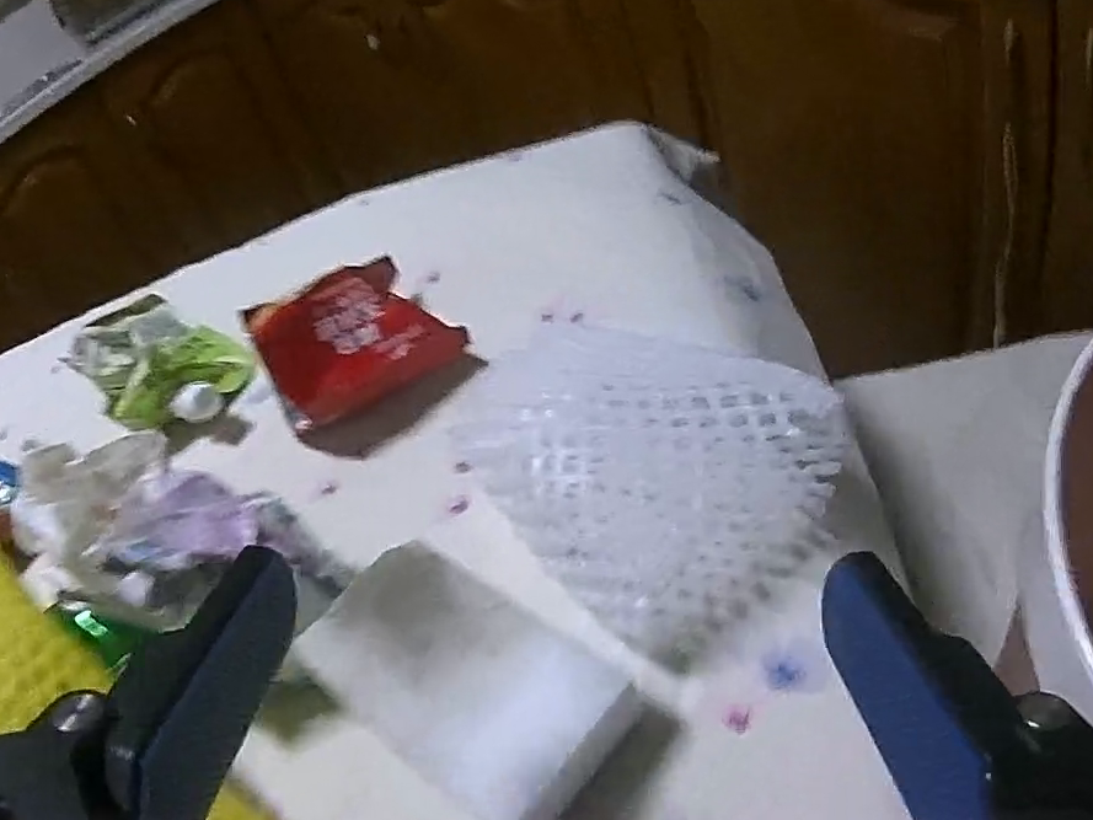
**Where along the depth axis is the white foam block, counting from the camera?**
17.0 centimeters.

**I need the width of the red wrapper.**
6.7 centimeters.

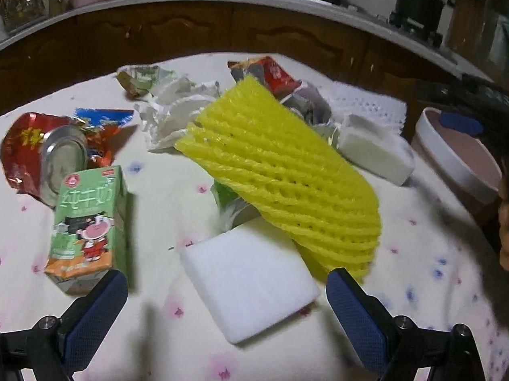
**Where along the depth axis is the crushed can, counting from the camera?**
16.2 centimeters.

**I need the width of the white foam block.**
6.0 centimeters.

